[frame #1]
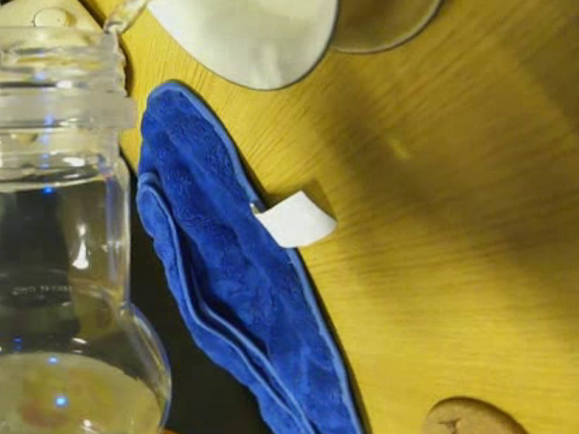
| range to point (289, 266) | 27.8 centimetres |
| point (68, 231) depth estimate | 7.4 centimetres |
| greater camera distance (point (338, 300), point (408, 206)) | Point (338, 300) |
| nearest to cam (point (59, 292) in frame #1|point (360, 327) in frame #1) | Point (59, 292) in frame #1 |
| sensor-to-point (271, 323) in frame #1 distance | 30.6 centimetres |
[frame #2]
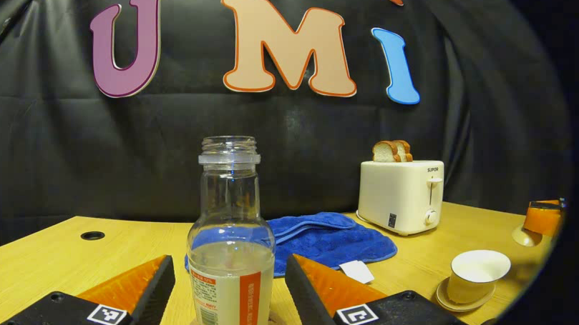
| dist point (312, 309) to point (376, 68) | 64.6 centimetres |
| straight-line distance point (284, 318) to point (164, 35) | 62.5 centimetres |
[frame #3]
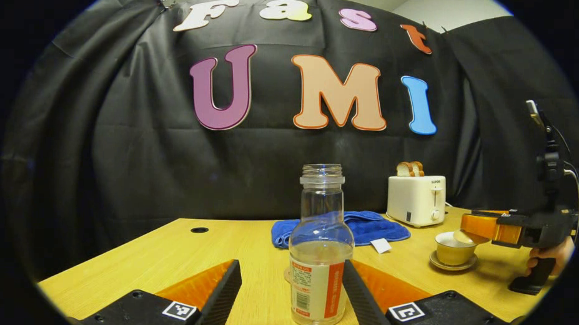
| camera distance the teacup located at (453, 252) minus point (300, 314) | 4.2 centimetres |
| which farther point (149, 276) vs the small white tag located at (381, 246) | The small white tag located at (381, 246) |
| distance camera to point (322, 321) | 12.9 centimetres |
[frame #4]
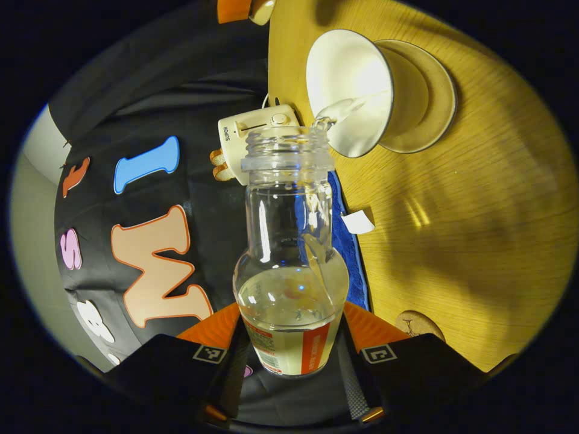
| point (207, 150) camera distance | 45.2 centimetres |
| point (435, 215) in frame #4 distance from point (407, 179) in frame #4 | 4.0 centimetres |
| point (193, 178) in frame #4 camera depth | 45.5 centimetres |
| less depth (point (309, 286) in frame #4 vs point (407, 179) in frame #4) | Point (309, 286) in frame #4 |
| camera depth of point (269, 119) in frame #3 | 60.1 centimetres |
